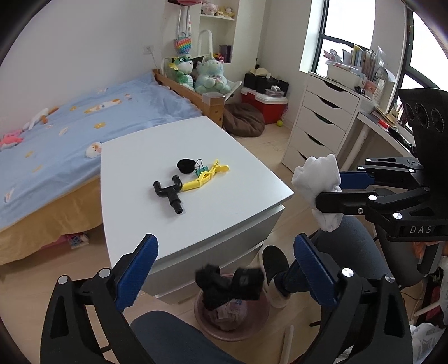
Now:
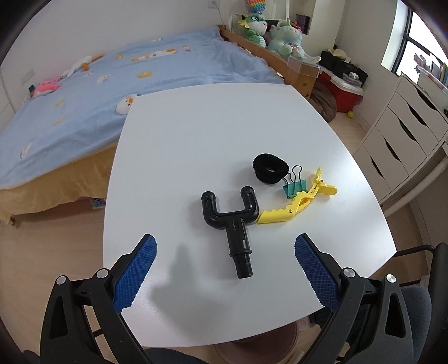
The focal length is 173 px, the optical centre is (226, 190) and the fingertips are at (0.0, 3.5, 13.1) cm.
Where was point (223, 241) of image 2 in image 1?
[167, 201]
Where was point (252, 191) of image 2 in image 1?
[177, 177]
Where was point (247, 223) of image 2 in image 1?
[177, 191]
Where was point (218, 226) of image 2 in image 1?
[163, 195]
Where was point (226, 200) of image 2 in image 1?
[165, 184]
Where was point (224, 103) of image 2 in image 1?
[160, 138]
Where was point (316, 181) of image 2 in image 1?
[213, 165]
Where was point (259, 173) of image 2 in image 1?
[180, 168]
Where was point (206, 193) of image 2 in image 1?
[155, 182]
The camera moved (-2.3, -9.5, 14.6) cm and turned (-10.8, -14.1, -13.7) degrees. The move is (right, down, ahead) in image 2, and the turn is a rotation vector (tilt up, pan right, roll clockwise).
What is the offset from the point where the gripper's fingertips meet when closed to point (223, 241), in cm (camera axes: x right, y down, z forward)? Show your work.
Same point in image 1: (167, 201)
Lens distortion: small
Without the rotation = (167, 201) rotated by (10.8, 14.1, 13.7) degrees = (214, 160)
Disparity in y = 160 - 241 = -81 px
Pixels from centre = 160 - 190 = -30 px
Depth = (focal length * move down - pixels from centre * move ahead) / disparity = (173 * (-9.5) - (-30) * 14.6) / (-81) = (-1643.5 - (-438)) / (-81) = -1205.5 / (-81) = 14.9 cm
Right of the camera: about -0.2 cm
Down from the camera: about 4.6 cm
Offset = (right, down, depth) - fingertips = (-0.2, 4.6, 14.9) - (0.0, 3.5, 13.1) = (-0.2, 1.1, 1.8) cm
Would the fingertips close on that exact spot? maybe
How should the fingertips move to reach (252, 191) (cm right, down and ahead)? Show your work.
Same point in image 1: (177, 177)
Lens distortion: small
Without the rotation = (177, 177) rotated by (10.8, 14.1, 13.7) degrees = (228, 138)
Disparity in y = 138 - 191 = -53 px
Pixels from centre = 138 - 190 = -52 px
Depth = (focal length * move down - pixels from centre * move ahead) / disparity = (173 * (-9.5) - (-52) * 14.6) / (-53) = (-1643.5 - (-759.2)) / (-53) = -884.3 / (-53) = 16.7 cm
Right of the camera = (x - centre x) * depth / focal length = (252 - 226) * 16.7 / 173 = 2.5 cm
Down from the camera = (y - centre y) * depth / focal length = (191 - 190) * 16.7 / 173 = 0.1 cm
Offset = (right, down, depth) - fingertips = (2.5, 0.1, 16.7) - (0.0, 3.5, 13.1) = (2.5, -3.4, 3.6) cm
Would the fingertips close on that exact spot? no
